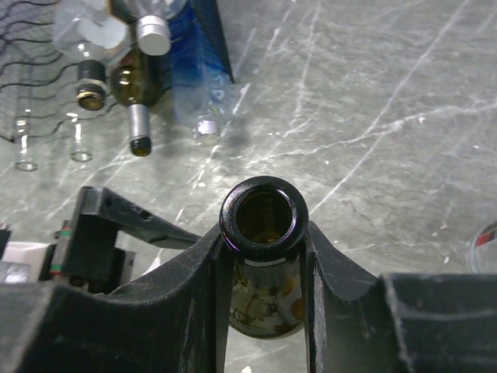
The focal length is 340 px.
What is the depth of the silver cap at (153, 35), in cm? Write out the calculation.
Actual span ≈ 3.4 cm
Opposite edges: (137, 35), (170, 35)
Span in pixels = 170 - 137 = 33 px
Distance from the camera = focal length * actual span / span in pixels = 340 * 3.4 / 33 = 35.0 cm
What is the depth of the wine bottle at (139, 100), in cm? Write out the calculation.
Actual span ≈ 5.7 cm
Opposite edges: (122, 105), (161, 95)
Span in pixels = sqrt((161 - 122)^2 + (105 - 95)^2) = 40 px
Distance from the camera = focal length * actual span / span in pixels = 340 * 5.7 / 40 = 48.5 cm
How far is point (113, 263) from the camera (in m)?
0.29
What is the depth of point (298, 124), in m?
0.49
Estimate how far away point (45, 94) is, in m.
0.59
